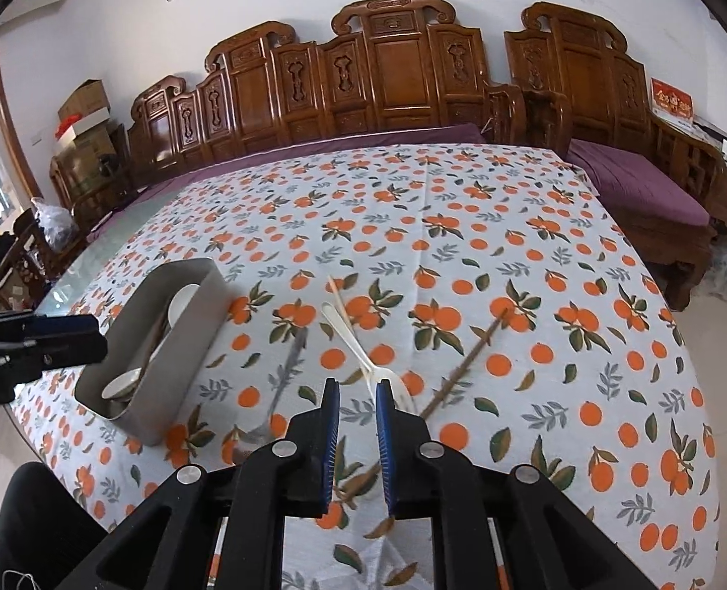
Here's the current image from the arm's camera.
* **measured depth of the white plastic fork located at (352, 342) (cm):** 27.1
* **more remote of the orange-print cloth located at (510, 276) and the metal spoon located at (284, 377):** orange-print cloth
